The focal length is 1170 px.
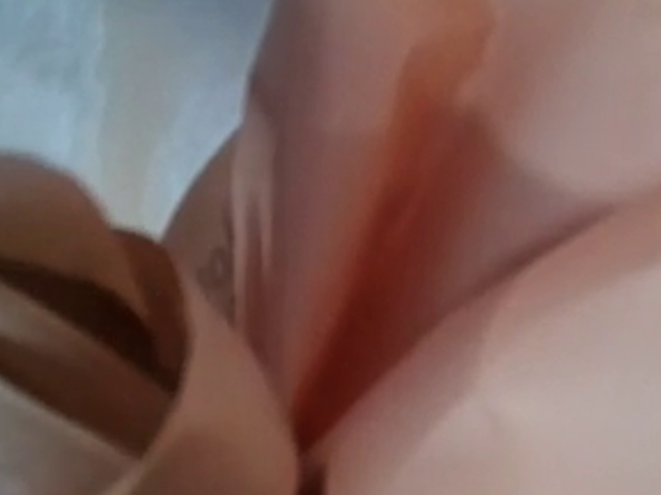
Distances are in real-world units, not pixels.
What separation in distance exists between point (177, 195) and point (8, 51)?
7.4 centimetres

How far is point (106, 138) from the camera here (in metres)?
0.238

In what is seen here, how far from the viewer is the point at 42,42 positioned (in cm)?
25.9

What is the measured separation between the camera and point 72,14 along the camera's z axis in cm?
25.5

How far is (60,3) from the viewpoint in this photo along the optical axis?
10.17 inches

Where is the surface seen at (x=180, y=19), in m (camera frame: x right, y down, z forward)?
(-0.030, -0.046, 0.232)

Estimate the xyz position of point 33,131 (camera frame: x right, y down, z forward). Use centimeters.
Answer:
(-6.5, -2.6, 25.5)

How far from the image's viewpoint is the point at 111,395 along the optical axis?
0.107 metres

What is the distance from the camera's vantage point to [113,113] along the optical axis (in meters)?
0.239

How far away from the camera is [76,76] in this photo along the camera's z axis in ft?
0.816

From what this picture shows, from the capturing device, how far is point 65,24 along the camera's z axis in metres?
0.256

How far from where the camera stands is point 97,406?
0.107 metres

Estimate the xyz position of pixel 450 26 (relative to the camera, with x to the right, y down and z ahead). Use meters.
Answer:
(0.014, -0.027, 0.141)
